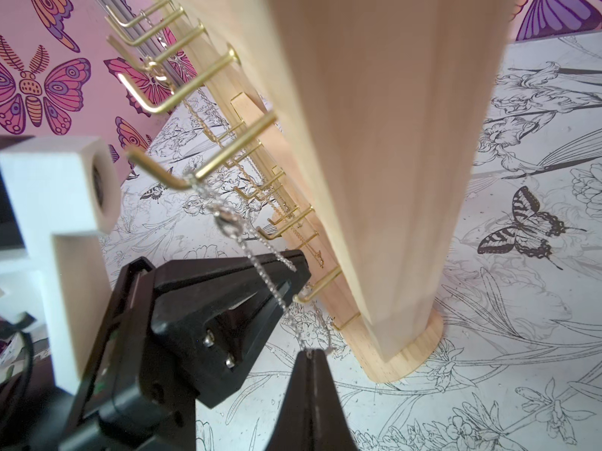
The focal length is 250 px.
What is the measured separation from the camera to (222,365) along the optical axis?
134 mm

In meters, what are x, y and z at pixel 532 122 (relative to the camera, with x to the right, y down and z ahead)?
(0.289, -0.119, 0.303)

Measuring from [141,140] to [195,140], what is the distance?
251 mm

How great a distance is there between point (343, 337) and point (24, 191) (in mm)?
253

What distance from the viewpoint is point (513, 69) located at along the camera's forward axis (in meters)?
0.348

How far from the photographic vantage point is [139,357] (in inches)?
3.96

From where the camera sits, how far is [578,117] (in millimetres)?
285

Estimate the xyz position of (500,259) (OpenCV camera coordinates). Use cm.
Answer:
(20.4, 3.3, 25.2)

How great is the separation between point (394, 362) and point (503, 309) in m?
0.112

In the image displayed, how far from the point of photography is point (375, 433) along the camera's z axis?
22.9cm

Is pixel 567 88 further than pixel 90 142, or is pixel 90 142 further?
pixel 567 88

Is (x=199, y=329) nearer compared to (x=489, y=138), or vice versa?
(x=199, y=329)

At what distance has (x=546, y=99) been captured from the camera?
310 millimetres

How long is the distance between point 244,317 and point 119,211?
84mm

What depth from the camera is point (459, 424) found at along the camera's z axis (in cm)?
21.0

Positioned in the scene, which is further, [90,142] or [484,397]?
[484,397]

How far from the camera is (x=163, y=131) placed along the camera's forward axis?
66.3cm

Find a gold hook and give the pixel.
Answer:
(171,180)

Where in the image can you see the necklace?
(264, 273)
